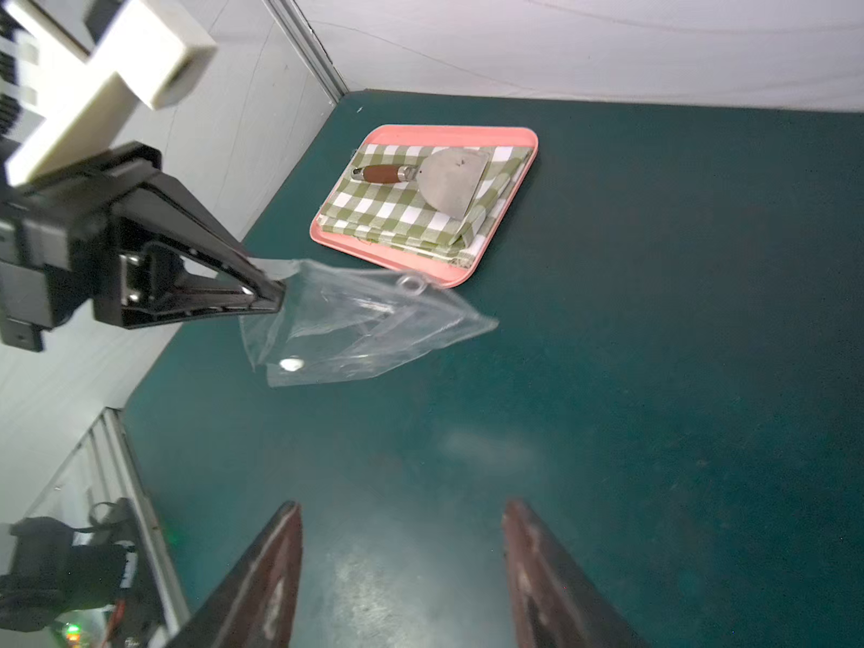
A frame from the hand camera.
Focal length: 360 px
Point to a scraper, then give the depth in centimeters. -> (450, 179), 47.2 cm
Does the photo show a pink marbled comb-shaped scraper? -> nope
